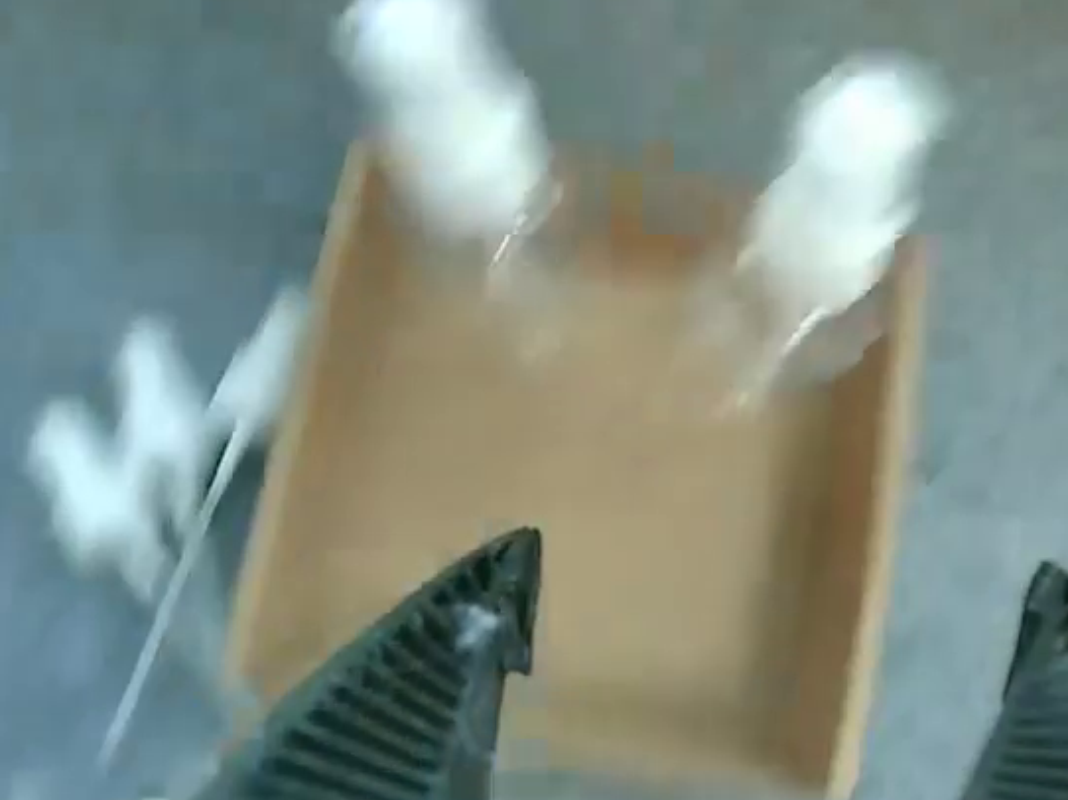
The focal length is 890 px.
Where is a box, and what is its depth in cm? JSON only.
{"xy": [718, 540], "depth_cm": 25.6}
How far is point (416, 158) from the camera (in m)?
0.153
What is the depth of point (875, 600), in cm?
21.9
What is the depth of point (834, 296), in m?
0.166
